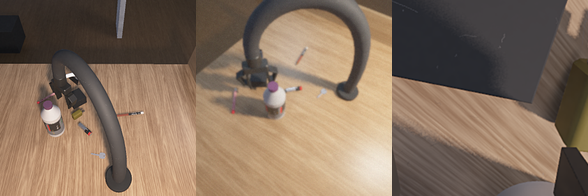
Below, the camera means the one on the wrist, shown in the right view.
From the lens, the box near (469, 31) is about 8.6 centimetres away.
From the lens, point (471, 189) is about 17.0 centimetres away.
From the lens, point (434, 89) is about 13.8 centimetres away.
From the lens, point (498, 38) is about 8.7 centimetres away.
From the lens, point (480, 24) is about 8.5 centimetres away.
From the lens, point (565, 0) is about 8.3 centimetres away.
